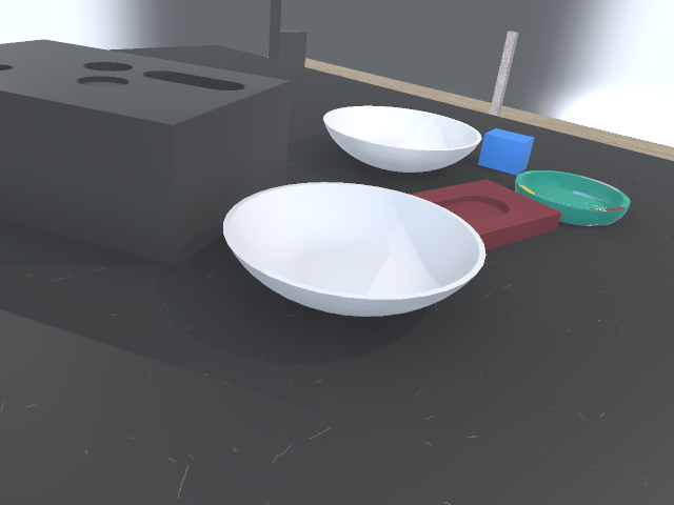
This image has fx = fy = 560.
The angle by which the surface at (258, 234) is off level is 44°.
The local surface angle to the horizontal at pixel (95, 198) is 90°.
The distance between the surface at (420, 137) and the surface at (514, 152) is 8.7 centimeters.
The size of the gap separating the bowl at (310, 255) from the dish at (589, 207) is 11.2 centimeters.
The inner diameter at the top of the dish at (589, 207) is 7.3 centimeters.
